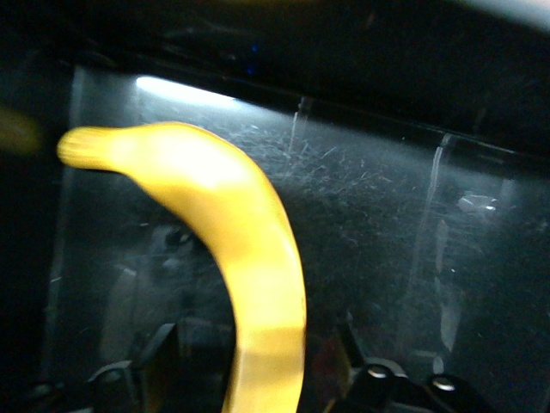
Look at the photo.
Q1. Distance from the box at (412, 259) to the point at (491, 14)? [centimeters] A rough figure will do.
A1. 14

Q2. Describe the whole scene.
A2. A curved yellow banana rises from the bottom of the view, its tip pointing left. Behind it is a dark, glossy surface with scratches and a bright streak of reflected light. Black gripper parts with metal screws show along the bottom edge.

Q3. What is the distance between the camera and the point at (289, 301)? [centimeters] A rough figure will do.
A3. 14

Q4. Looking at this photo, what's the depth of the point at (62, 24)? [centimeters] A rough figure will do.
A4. 12

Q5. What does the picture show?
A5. A yellow banana in front of a dark, shiny, scratched surface, with black gripper parts at the bottom edge.

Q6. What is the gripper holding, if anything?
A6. Possibly a banana; its grip isn't clearly visible.

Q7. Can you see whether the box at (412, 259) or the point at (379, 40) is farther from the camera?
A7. box at (412, 259)

